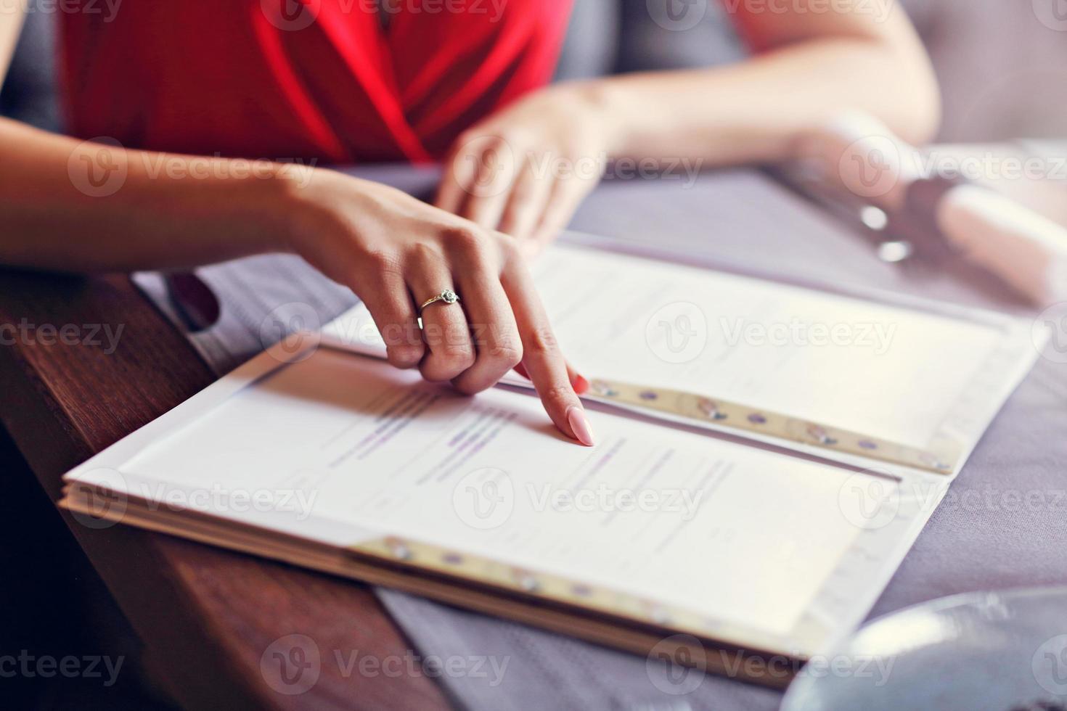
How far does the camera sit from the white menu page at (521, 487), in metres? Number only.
0.464
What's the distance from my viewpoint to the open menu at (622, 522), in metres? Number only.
0.447
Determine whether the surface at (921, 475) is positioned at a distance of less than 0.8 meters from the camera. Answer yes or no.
yes
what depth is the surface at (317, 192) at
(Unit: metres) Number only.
0.570
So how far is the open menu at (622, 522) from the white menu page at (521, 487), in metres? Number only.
0.044
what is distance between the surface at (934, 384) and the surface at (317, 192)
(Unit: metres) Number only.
0.306
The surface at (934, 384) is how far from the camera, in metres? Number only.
0.550
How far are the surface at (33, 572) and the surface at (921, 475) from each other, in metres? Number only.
0.501
